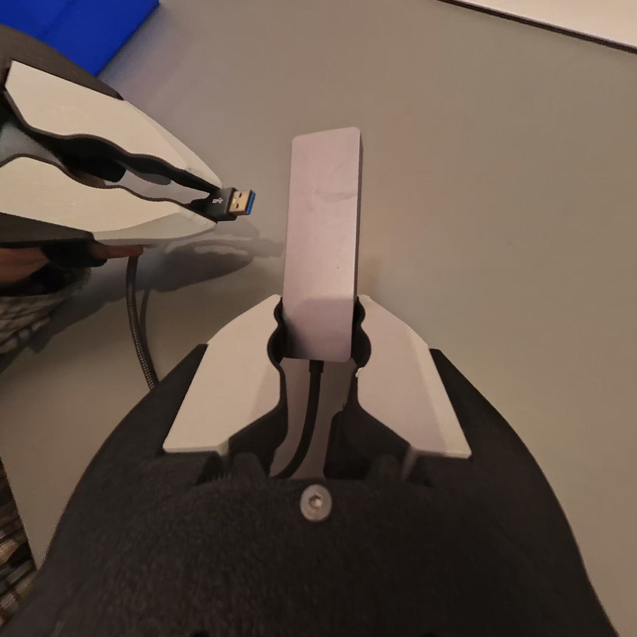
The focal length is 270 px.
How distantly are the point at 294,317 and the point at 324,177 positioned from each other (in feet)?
0.205

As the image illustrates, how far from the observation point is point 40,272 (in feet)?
0.740

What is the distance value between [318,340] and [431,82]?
0.236 metres

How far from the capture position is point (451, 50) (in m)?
0.212

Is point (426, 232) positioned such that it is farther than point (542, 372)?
Yes

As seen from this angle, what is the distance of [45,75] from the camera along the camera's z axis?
119mm

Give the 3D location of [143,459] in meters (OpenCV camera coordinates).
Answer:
(-0.039, 0.031, 0.059)

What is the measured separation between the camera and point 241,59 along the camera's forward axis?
10.88 inches

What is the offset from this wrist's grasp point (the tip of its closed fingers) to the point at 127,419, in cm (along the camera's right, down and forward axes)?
(-4.8, 3.5, -7.6)

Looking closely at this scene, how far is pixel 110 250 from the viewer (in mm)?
158

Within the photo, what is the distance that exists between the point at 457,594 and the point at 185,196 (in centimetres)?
30.8

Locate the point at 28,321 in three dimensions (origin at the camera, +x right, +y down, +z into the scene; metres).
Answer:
(-0.269, 0.003, 0.248)

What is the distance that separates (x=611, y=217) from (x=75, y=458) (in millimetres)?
425

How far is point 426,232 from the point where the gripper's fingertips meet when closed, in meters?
0.100

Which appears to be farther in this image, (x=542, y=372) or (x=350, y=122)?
(x=350, y=122)

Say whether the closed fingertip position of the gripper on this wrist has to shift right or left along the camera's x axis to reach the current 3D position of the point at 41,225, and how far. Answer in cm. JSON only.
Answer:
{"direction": "left", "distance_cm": 12.3}

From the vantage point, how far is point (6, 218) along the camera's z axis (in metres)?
0.115

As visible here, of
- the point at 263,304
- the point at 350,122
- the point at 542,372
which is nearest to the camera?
the point at 263,304

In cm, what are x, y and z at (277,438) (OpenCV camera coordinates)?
(-1.2, 3.4, 7.6)

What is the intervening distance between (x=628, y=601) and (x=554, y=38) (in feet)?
1.112

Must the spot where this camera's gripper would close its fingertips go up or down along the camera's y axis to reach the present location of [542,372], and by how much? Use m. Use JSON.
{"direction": "down", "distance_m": 0.040}

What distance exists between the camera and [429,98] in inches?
8.20

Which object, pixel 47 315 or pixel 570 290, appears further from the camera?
pixel 47 315

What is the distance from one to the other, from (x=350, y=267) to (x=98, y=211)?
12.1 cm

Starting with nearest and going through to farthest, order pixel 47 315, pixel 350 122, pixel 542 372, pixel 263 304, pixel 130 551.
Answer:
pixel 130 551, pixel 263 304, pixel 542 372, pixel 350 122, pixel 47 315

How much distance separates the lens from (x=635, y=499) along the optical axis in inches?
5.15

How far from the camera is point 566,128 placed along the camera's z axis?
0.176 m
